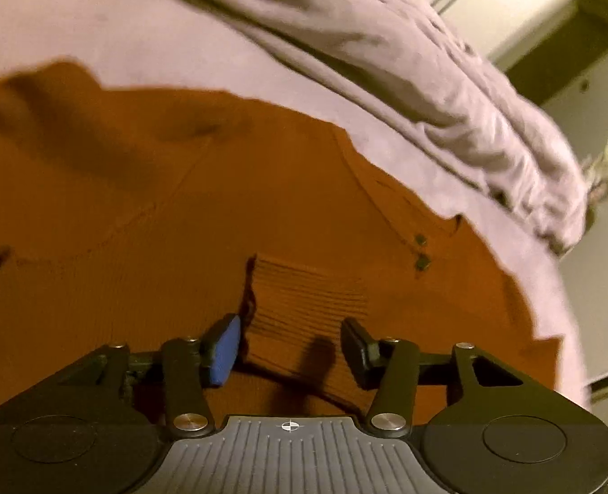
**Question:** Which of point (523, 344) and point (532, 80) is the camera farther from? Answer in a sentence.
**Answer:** Comparing point (523, 344) with point (532, 80), the object at greater depth is point (532, 80).

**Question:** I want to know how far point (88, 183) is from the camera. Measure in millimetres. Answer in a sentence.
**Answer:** By my estimate, point (88, 183) is 137 millimeters from the camera.

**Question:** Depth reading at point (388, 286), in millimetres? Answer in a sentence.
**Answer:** The scene depth at point (388, 286) is 229 millimeters.

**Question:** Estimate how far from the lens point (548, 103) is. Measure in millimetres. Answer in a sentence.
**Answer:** Point (548, 103) appears at a camera distance of 2317 millimeters.

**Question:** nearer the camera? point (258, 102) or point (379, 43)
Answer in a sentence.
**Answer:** Looking at point (258, 102) and point (379, 43), the camera sits closer to point (258, 102).

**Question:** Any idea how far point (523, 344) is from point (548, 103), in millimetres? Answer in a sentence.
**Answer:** Point (523, 344) and point (548, 103) sit about 3219 millimeters from each other.

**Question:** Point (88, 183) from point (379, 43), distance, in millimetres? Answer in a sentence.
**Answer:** Going straight from point (88, 183) to point (379, 43) covers 357 millimeters.

